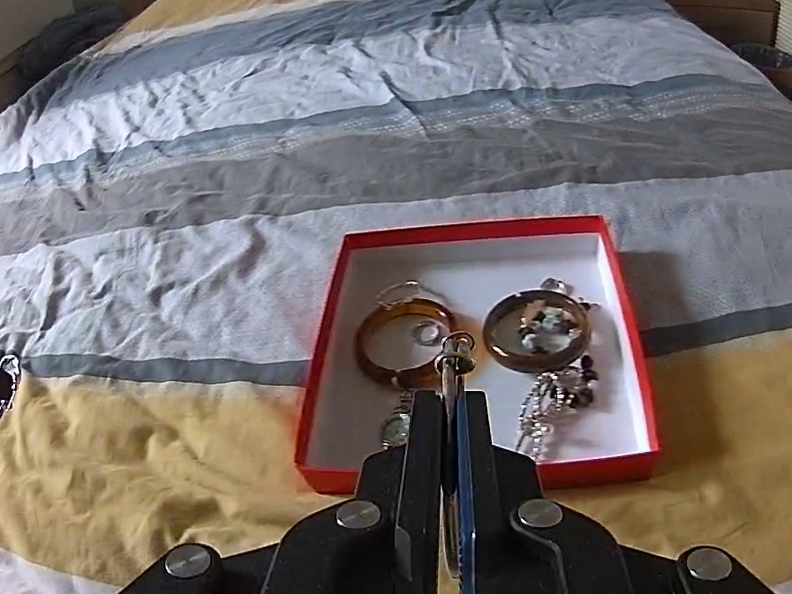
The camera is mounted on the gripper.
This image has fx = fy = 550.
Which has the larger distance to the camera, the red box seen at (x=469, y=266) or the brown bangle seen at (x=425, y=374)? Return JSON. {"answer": "red box"}
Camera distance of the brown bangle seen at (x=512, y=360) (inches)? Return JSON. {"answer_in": 13.9}
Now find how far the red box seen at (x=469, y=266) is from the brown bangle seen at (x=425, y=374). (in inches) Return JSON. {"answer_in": 4.4}
